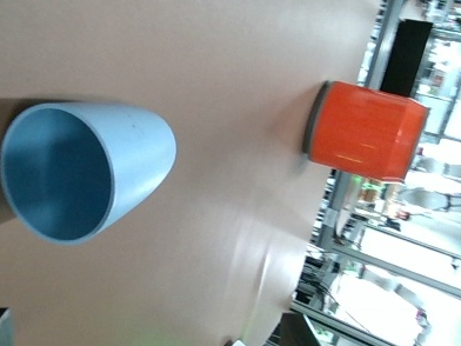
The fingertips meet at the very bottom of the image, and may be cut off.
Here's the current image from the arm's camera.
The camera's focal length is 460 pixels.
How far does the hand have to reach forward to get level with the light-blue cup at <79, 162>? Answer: The light-blue cup at <79, 162> is 13.3cm ahead.
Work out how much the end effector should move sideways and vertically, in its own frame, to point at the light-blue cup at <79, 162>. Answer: The gripper should go 5.1cm left and 5.2cm up.
